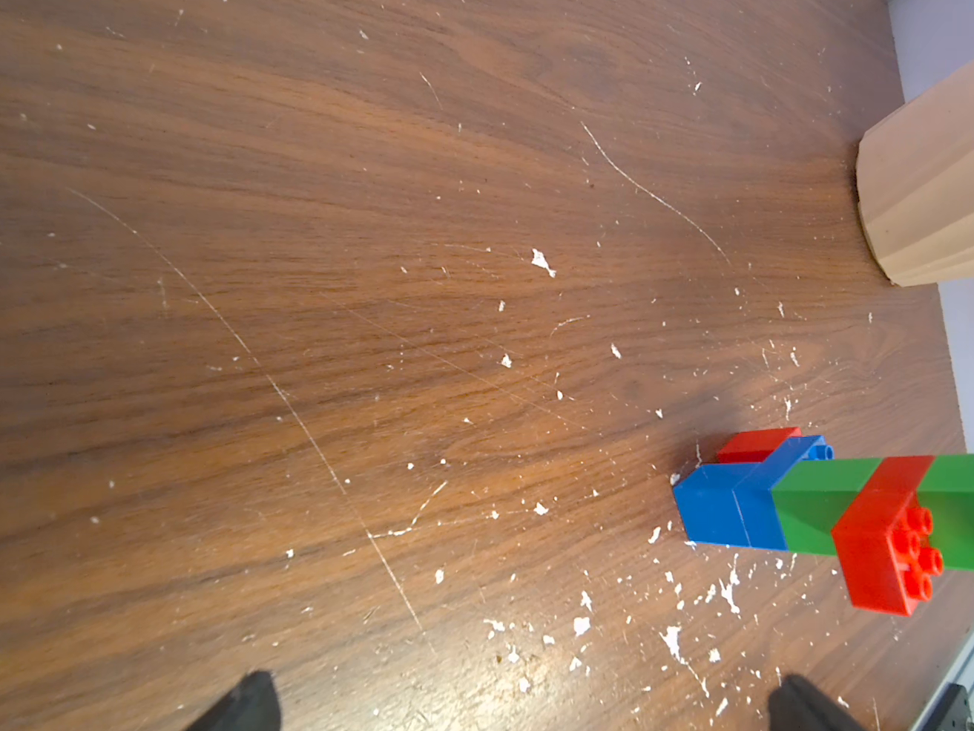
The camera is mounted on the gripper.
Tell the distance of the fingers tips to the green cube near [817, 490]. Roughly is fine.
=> The gap is 190mm.
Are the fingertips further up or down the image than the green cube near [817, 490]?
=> In the image, the fingertips appear further down.
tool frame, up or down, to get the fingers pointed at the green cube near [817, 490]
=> Move the gripper down.
